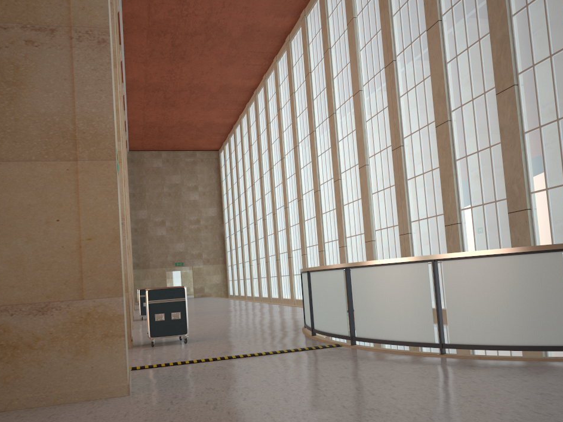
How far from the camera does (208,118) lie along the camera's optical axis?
51465 millimetres

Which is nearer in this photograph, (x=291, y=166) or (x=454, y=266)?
(x=454, y=266)

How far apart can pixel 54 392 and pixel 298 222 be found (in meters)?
27.9

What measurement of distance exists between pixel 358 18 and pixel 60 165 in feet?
66.3

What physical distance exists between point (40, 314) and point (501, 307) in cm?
707

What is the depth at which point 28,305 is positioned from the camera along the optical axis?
751cm

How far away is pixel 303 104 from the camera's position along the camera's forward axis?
3316 cm

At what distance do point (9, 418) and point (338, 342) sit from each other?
22.4 ft

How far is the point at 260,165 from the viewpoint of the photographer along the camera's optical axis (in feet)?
145

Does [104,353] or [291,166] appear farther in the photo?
[291,166]

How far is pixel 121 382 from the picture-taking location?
7.68 metres

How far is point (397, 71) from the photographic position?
2152 cm

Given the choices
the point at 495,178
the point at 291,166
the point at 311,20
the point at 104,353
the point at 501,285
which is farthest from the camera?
the point at 291,166

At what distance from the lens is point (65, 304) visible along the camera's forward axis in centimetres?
764

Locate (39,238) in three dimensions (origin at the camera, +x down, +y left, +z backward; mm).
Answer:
(401, 3506, -7707)

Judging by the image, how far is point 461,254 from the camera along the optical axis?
8862 millimetres

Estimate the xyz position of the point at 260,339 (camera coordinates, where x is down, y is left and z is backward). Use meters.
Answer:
(3.36, 0.56, -13.69)

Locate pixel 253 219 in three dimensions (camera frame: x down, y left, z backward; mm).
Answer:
(769, 2532, -47833)

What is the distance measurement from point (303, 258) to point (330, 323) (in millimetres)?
21690

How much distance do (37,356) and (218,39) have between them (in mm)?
30701

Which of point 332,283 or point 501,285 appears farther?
point 332,283

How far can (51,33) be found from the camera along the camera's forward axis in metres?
8.17

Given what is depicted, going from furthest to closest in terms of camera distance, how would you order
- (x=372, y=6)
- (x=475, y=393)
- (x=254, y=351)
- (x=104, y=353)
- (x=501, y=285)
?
(x=372, y=6) → (x=254, y=351) → (x=501, y=285) → (x=104, y=353) → (x=475, y=393)
